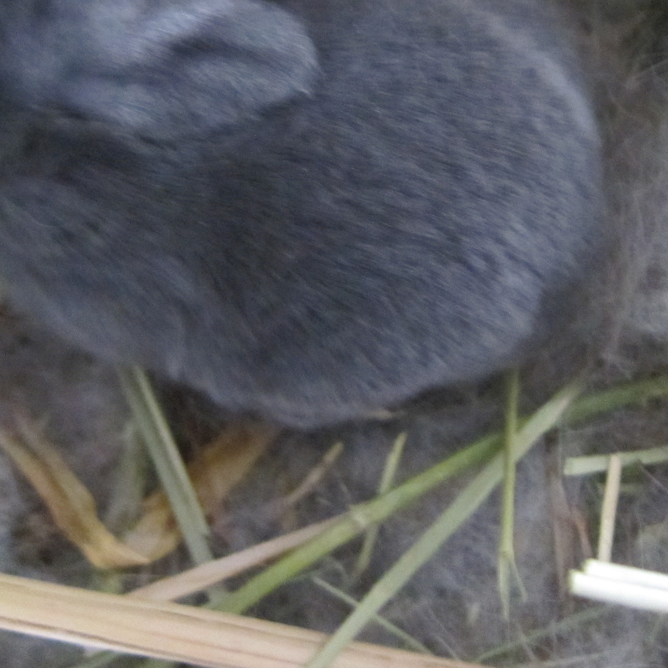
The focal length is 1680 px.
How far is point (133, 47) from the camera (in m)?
0.19
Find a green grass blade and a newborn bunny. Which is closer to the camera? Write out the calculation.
Green grass blade: pixel (167, 461), depth ≈ 22.2 cm
Newborn bunny: pixel (201, 127), depth ≈ 19.5 cm
Depths: 19.5 < 22.2
Answer: newborn bunny
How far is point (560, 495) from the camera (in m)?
0.22
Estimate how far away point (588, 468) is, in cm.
21.3
